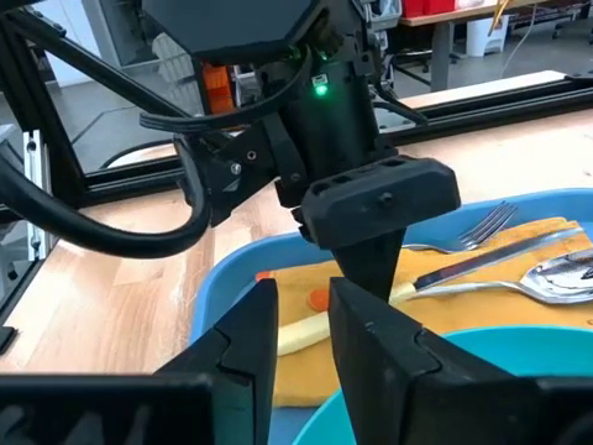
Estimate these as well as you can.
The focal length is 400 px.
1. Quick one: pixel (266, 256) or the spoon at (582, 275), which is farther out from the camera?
Looks like pixel (266, 256).
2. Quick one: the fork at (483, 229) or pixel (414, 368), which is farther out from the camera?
Looks like the fork at (483, 229).
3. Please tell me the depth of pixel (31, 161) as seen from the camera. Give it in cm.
Around 42.5 centimeters.
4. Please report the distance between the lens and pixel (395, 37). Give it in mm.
Close to 2058 millimeters.
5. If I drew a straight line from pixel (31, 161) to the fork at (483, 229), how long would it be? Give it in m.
Looks like 0.462 meters.
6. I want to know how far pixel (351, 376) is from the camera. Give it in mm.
Roughly 87 millimeters from the viewpoint.
